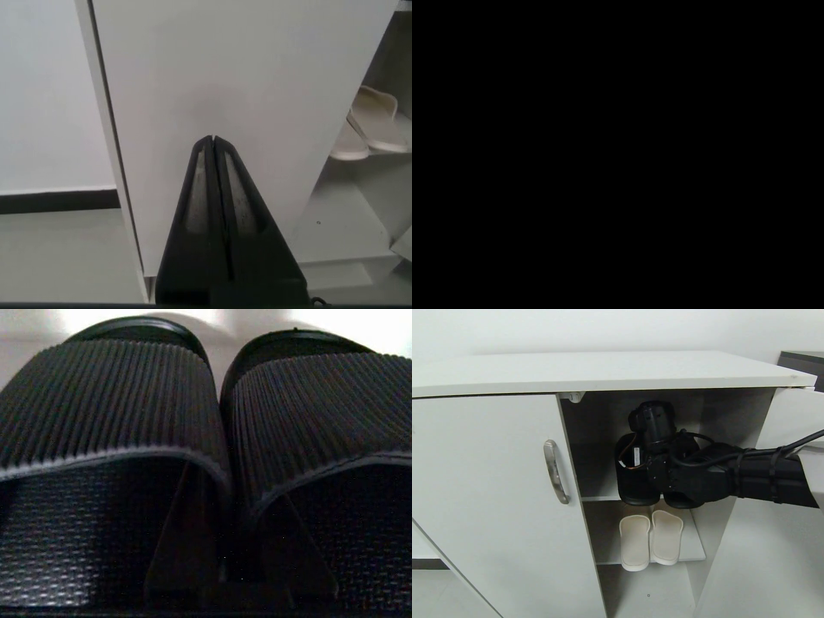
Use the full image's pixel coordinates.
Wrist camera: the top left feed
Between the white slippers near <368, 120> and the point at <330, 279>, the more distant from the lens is the point at <330, 279>.
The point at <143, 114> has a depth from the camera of 242 millimetres.
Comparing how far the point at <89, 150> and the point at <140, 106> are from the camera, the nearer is the point at <140, 106>.
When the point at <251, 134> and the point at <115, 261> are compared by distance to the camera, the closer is the point at <251, 134>.
